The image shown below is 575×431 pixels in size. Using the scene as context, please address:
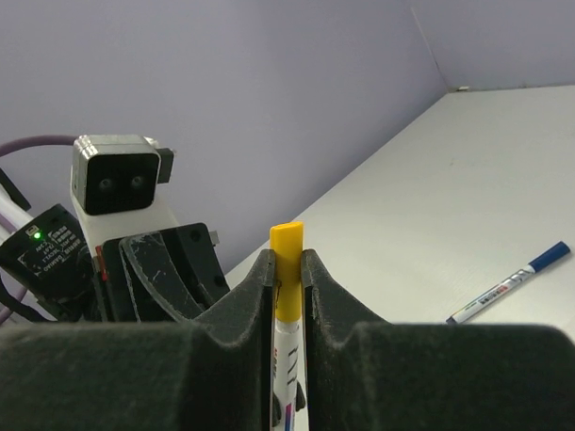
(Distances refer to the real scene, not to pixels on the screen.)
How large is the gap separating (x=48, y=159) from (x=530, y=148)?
0.772 metres

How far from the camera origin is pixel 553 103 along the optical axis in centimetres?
56.9

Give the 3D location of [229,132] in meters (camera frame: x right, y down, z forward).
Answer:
(-0.114, -0.165, 0.734)

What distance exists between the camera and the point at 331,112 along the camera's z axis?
0.789m

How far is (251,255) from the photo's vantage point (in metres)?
0.802

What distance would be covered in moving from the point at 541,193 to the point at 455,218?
0.103m

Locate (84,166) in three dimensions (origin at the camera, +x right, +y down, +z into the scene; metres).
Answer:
(-0.108, -0.026, 0.196)

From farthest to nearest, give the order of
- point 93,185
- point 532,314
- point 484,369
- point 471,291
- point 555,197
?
1. point 555,197
2. point 471,291
3. point 532,314
4. point 93,185
5. point 484,369

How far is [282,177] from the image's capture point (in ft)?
2.593

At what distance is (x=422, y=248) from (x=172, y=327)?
0.489 meters

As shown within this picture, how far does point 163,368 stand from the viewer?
34 millimetres

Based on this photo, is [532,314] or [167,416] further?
[532,314]

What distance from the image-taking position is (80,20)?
608 mm

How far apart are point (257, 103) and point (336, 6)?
0.251 m

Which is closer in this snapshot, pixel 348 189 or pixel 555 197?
pixel 555 197

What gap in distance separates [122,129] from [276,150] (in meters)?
0.296

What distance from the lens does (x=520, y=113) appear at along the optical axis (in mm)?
598

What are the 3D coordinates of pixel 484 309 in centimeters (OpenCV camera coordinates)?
(19.8, 9.4, 36.4)

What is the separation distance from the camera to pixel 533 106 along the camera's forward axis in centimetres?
59.3

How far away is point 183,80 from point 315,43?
0.895 ft

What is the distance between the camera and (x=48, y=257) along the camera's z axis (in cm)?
24.5

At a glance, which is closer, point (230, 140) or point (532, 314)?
point (532, 314)

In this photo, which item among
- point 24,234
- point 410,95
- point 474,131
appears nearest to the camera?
point 24,234
